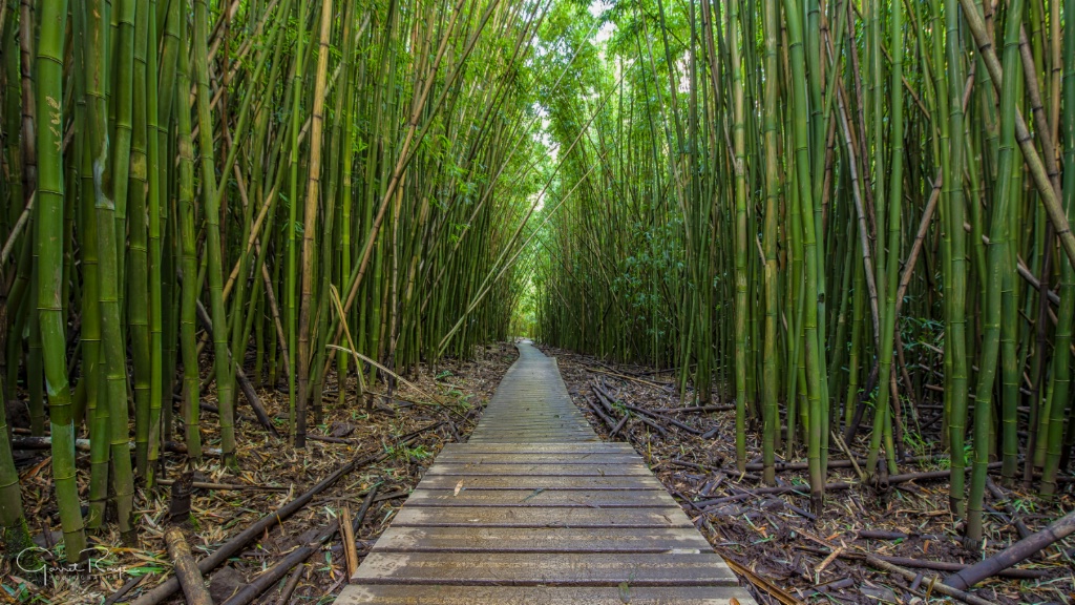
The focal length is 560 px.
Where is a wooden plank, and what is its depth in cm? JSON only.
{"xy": [542, 595], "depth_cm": 151.2}
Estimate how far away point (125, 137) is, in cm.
161.8
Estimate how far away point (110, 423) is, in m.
1.638
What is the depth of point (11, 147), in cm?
186.7
